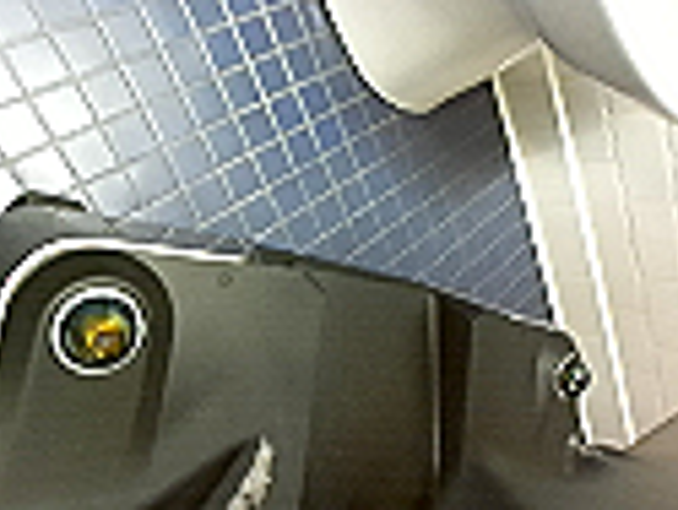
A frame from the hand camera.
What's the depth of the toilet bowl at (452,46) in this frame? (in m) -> 0.64 meters
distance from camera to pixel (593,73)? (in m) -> 0.51 meters
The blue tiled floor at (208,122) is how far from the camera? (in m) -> 0.61 meters
